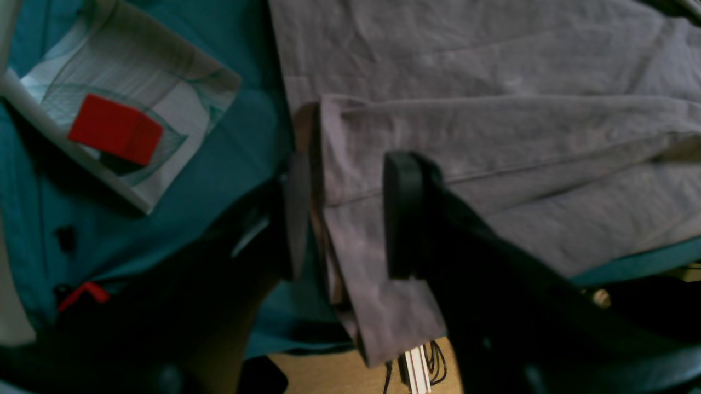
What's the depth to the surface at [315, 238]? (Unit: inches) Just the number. 8.1
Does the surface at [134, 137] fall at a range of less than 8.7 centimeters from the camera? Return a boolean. false
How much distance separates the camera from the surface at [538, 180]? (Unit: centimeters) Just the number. 22.5
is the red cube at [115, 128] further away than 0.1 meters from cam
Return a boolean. true
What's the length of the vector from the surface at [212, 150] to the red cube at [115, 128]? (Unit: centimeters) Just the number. 5.3
